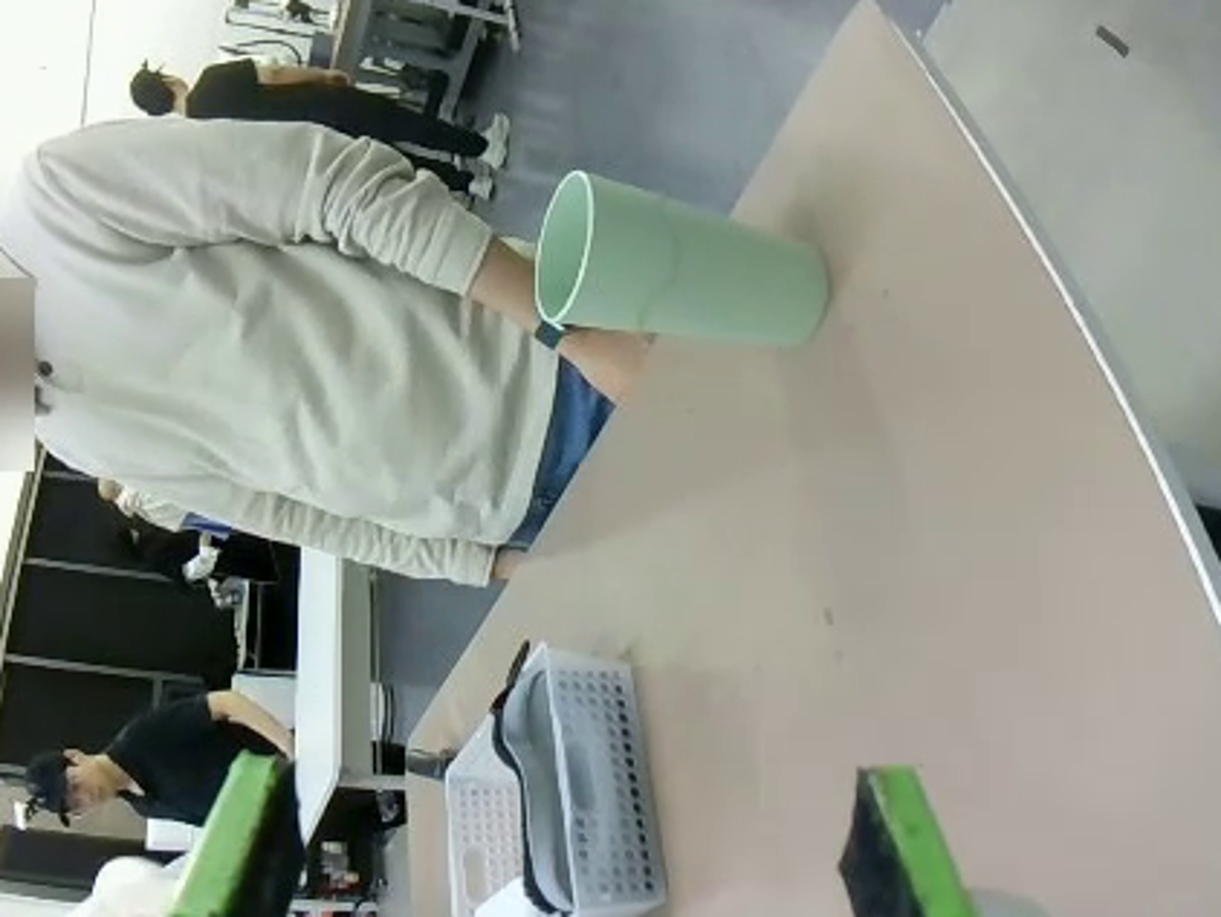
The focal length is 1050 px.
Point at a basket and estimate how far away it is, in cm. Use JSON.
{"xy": [614, 851], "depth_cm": 68.6}
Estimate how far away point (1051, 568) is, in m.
0.41
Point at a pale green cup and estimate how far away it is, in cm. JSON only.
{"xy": [629, 258], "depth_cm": 54.6}
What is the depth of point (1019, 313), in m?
0.44
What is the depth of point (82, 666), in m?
6.17
